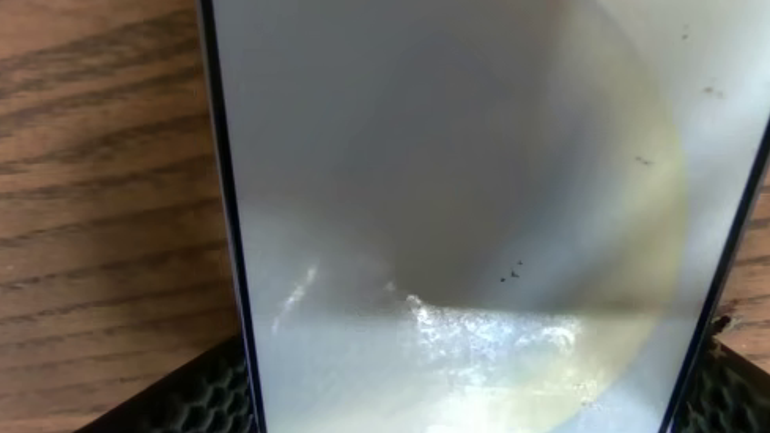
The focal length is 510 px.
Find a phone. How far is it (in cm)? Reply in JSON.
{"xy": [506, 63], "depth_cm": 6.3}
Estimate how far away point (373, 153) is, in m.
0.07
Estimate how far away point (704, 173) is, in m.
0.07
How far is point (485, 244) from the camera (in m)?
0.07
